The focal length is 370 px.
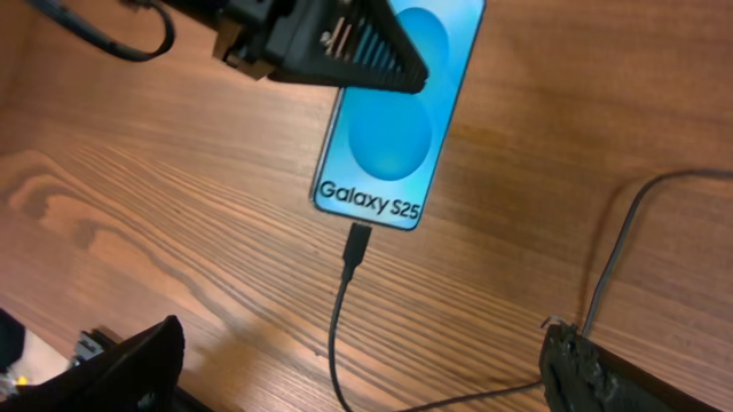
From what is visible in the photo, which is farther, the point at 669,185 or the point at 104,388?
the point at 669,185

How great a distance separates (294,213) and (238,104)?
160 millimetres

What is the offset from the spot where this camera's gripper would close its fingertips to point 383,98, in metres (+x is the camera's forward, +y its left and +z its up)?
(0.108, -0.011, 0.093)

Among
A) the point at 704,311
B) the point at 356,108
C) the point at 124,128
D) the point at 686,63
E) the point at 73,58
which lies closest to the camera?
the point at 356,108

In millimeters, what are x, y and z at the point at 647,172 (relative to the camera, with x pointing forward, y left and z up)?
(287, -222, 26)

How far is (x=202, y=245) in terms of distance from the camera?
0.43 meters

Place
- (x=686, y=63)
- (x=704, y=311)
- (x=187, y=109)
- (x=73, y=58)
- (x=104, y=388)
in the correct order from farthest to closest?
(x=73, y=58) > (x=187, y=109) > (x=686, y=63) > (x=704, y=311) > (x=104, y=388)

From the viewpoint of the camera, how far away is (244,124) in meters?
0.44

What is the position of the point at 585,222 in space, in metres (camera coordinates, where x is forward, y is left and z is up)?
(0.297, -0.179, -0.014)

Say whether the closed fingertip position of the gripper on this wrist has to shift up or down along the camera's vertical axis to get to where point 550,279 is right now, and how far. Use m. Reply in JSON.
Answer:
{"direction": "down", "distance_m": 0.026}

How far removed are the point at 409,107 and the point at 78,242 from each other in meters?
0.54

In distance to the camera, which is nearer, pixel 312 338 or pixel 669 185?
pixel 669 185

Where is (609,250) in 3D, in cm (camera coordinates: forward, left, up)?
(28.8, -19.3, -3.5)

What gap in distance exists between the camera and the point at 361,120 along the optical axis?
201 mm

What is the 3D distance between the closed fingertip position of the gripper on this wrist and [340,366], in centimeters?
28.5

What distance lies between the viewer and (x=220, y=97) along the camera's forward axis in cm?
45.9

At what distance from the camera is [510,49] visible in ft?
1.12

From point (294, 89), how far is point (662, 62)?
34.1cm

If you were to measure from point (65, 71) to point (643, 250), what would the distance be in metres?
0.79

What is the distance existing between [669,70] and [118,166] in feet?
2.04

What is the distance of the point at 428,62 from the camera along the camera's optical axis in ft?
0.67

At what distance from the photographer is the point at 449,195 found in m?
0.34

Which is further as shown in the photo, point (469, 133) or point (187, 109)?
point (187, 109)

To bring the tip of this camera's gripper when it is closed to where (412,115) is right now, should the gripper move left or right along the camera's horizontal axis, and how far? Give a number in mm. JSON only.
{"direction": "right", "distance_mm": 28}

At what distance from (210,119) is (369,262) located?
27.4cm

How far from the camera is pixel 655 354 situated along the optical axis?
26.8cm

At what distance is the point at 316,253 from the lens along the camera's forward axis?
379 millimetres
